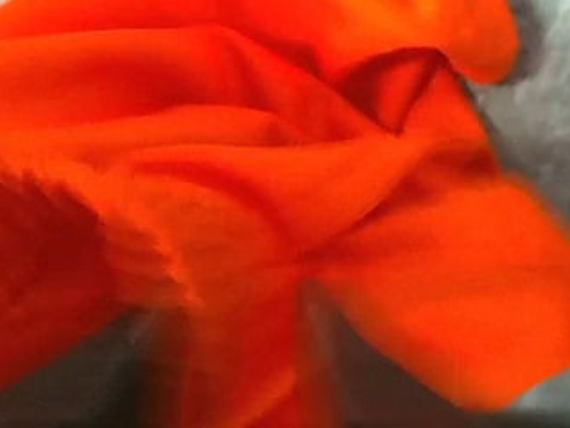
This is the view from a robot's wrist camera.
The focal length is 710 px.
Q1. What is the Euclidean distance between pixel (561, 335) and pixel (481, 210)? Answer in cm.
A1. 4.3 centimetres

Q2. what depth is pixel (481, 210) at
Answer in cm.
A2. 21.5 centimetres

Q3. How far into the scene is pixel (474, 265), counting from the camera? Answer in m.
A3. 0.204 metres

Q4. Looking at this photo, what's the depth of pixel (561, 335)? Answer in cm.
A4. 20.3 centimetres

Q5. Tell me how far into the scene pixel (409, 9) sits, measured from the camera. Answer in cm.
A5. 21.1 centimetres

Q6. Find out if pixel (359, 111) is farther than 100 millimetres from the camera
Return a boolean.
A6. true

